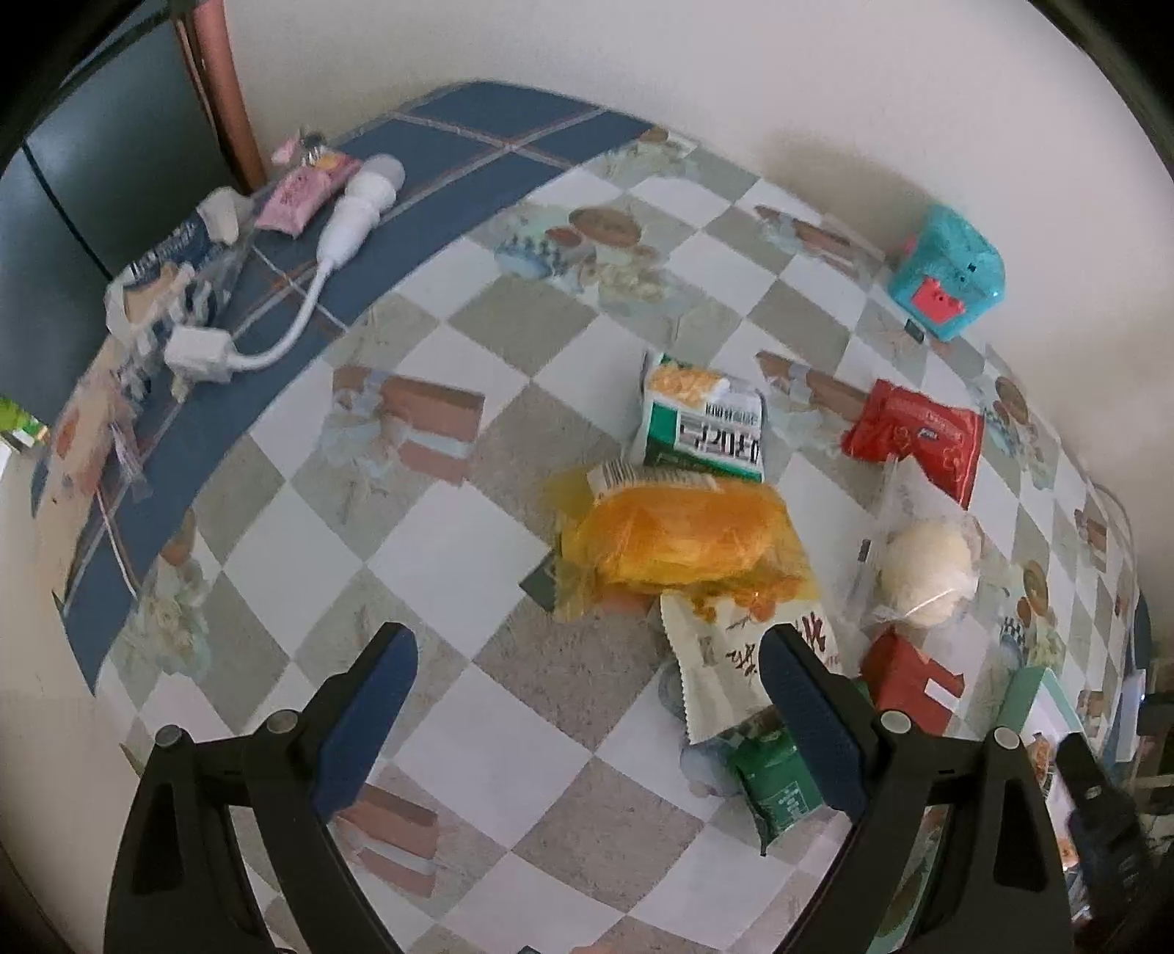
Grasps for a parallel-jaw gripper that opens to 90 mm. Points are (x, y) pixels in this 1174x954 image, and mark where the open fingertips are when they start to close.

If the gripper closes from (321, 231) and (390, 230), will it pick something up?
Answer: Yes

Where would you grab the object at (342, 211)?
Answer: [[328, 216], [399, 218]]

